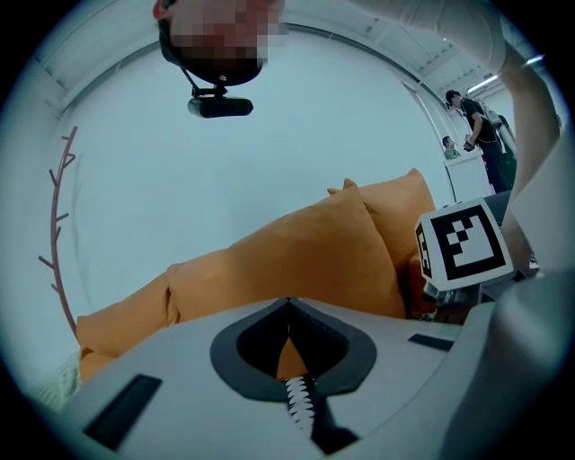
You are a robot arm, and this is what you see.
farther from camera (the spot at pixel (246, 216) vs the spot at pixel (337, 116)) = spot at pixel (337, 116)
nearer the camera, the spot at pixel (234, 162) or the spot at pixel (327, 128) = spot at pixel (234, 162)
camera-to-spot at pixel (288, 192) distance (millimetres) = 485
